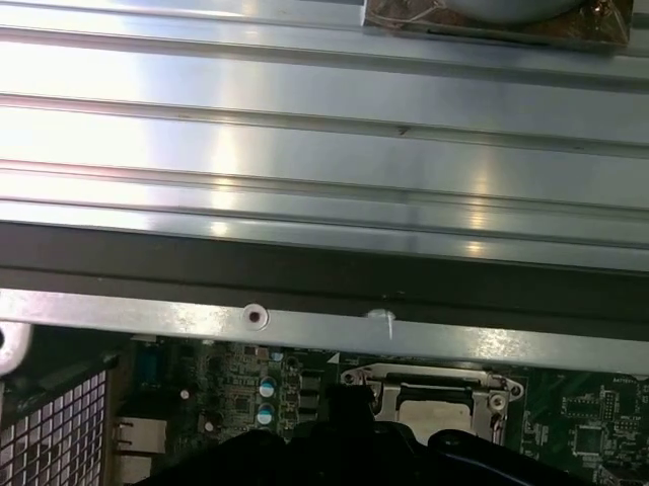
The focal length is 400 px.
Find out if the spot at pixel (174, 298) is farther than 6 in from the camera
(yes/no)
no
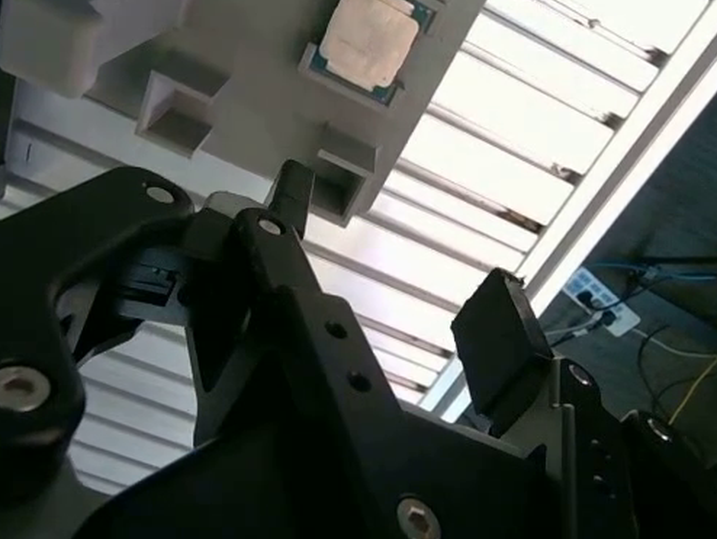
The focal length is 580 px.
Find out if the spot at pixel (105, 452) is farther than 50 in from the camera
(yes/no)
no
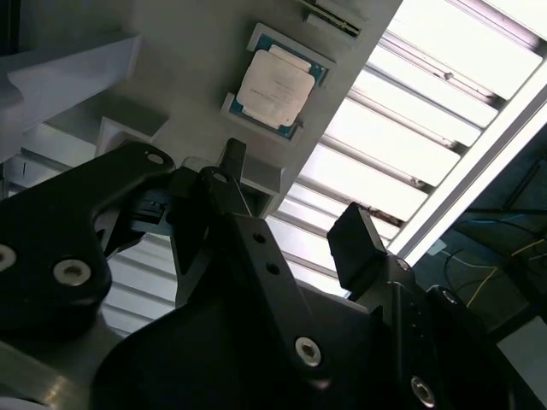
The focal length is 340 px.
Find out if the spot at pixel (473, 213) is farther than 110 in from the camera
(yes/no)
no
